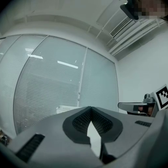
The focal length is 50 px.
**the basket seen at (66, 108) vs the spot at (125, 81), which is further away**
The spot at (125, 81)

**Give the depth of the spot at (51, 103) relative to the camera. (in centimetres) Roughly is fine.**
About 64 centimetres

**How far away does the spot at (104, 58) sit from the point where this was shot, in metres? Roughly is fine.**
About 1.34 metres

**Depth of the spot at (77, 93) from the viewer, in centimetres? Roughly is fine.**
About 81 centimetres

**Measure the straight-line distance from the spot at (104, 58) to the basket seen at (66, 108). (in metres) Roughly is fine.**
About 1.60 metres

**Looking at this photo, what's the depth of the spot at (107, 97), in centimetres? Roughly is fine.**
About 99 centimetres

